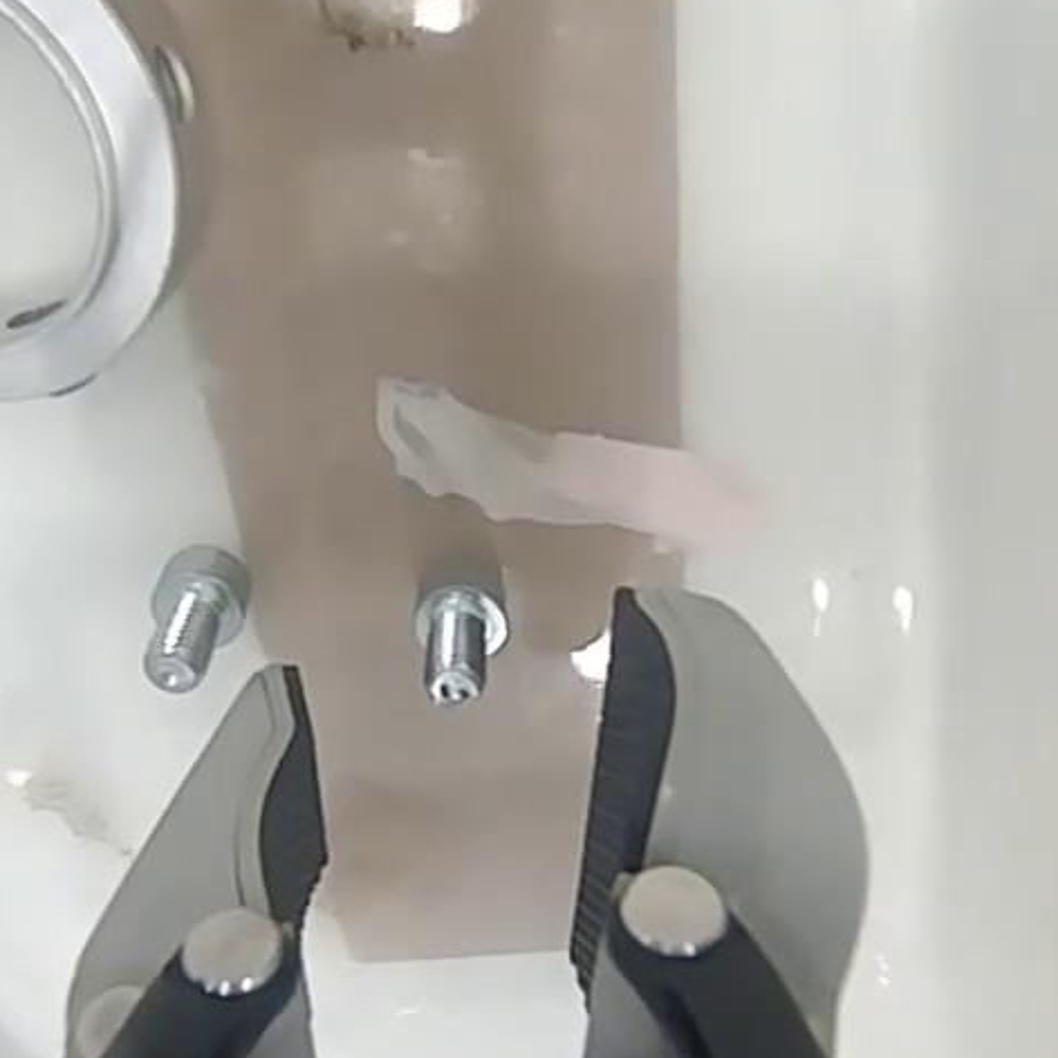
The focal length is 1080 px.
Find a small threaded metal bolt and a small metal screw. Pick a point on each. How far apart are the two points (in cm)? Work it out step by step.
Small threaded metal bolt: pixel (205, 590), depth ≈ 14.1 cm
Small metal screw: pixel (465, 624), depth ≈ 14.4 cm
Difference across the image ≈ 3.5 cm
Depth difference = 14.4 - 14.1 = 0.3 cm
Distance = √(difference across the image² + depth difference²) = √(3.5² + 0.3²) = 3.5 cm
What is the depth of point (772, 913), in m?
0.095
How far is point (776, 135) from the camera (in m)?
0.115
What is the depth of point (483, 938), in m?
0.193
